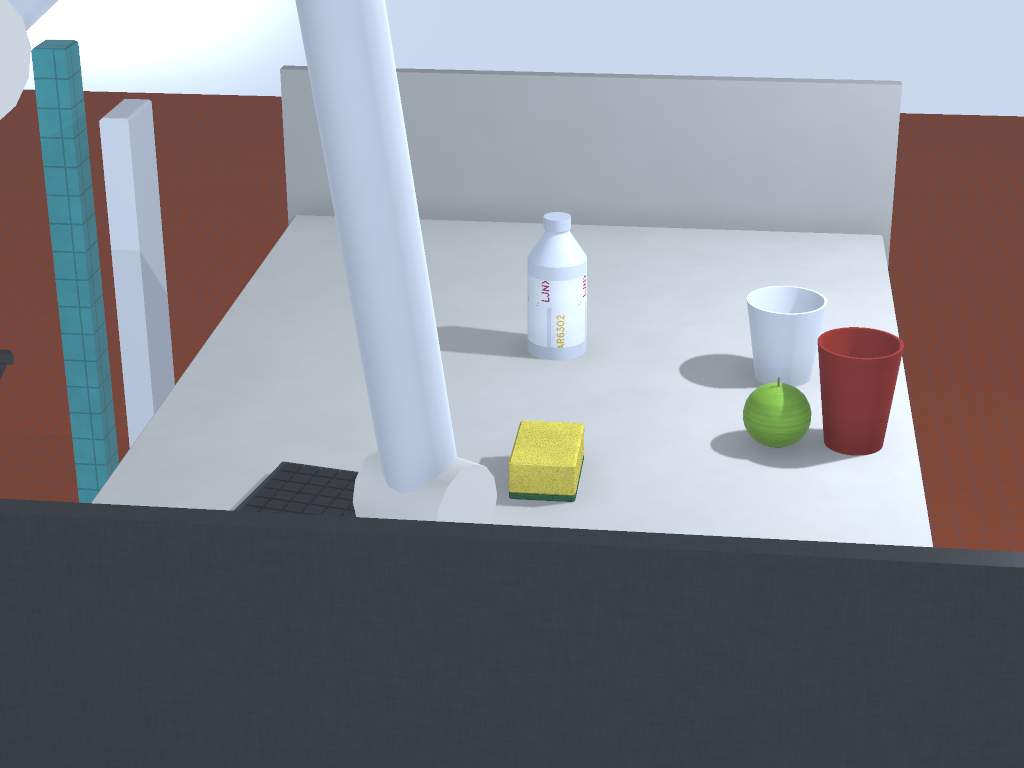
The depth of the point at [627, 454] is 1.91 metres.
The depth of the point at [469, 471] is 1.49 metres.
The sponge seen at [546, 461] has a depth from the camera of 1.81 metres.
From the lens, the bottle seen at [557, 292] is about 2.10 metres away.
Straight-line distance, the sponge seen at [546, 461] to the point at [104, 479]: 1.84 metres.
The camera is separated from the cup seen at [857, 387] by 1.87 metres.
